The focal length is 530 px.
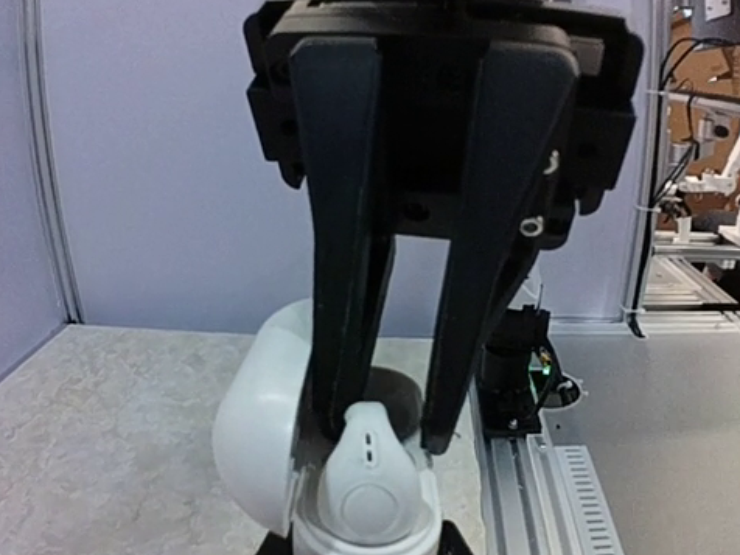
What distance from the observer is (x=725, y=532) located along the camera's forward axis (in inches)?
15.75

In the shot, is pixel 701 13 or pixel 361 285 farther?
pixel 701 13

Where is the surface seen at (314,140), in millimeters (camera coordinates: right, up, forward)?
(-10, 26, 98)

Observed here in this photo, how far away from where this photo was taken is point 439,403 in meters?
0.087

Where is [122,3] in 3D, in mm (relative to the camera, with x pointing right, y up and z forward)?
(-407, 450, 727)

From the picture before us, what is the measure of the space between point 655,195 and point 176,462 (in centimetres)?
76.8

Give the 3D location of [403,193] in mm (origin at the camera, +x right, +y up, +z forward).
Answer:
(9, 23, 143)

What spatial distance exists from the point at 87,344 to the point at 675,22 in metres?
1.071

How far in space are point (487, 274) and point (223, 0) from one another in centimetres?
79.7

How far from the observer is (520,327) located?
0.591 m

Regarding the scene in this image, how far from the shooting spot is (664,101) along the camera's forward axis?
2.253 ft

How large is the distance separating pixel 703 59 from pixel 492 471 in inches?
145.18

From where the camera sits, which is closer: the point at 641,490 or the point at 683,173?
the point at 641,490

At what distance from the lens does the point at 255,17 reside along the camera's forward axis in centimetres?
12.1

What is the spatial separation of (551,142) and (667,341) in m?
0.818

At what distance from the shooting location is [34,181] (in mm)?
818

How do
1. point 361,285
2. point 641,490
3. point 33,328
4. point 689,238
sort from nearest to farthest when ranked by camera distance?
point 361,285
point 641,490
point 33,328
point 689,238

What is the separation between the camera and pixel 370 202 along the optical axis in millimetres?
96

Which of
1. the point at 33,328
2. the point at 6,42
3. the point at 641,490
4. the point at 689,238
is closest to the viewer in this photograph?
the point at 641,490

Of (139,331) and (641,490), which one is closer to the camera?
(641,490)

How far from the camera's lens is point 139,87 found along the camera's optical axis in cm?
77.6

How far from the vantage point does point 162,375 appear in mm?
716

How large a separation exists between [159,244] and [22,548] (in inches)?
22.59
